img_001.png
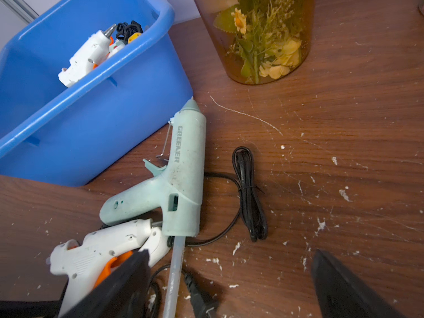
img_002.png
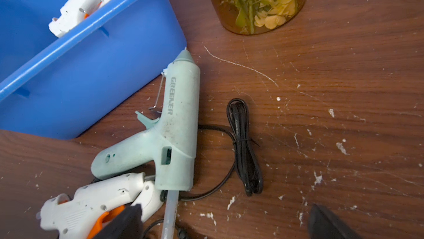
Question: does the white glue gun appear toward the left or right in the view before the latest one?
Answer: left

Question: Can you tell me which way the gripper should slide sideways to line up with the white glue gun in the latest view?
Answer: left

